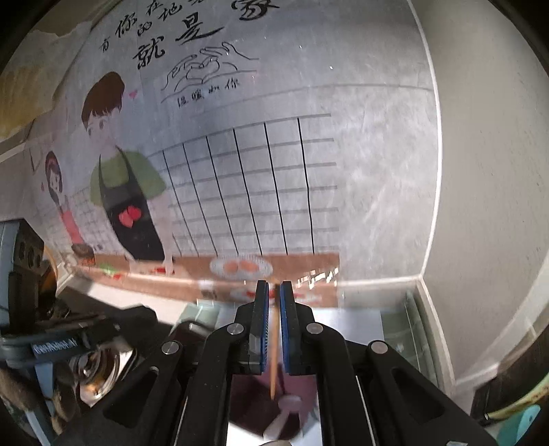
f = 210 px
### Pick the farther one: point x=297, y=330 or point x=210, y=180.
point x=210, y=180

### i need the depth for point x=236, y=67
19.7cm

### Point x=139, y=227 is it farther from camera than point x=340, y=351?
yep

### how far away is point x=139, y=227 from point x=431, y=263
53.0cm

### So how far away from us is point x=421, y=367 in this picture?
19.5cm

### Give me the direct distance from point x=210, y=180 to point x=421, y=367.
40.6cm

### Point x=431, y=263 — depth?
25.5cm

